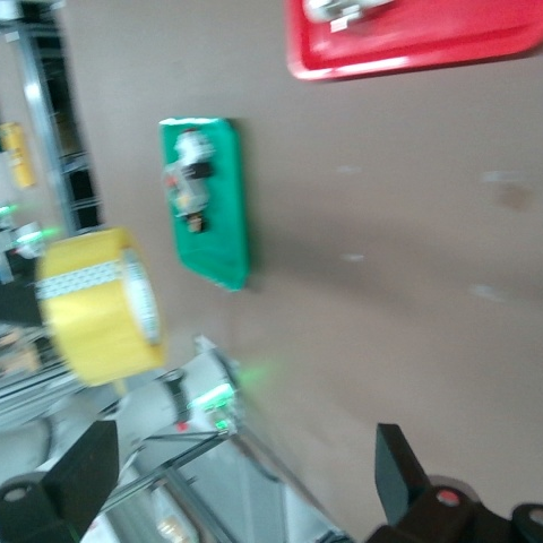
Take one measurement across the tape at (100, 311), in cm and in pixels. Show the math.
Actual size ≈ 10.5 cm
Opposite edges: (77, 237), (120, 378)
Apparent size = √((120 − 77)² + (378 − 237)²) = 147 px
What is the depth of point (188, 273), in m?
1.118
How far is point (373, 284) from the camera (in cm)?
63.2
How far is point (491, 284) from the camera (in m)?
0.493
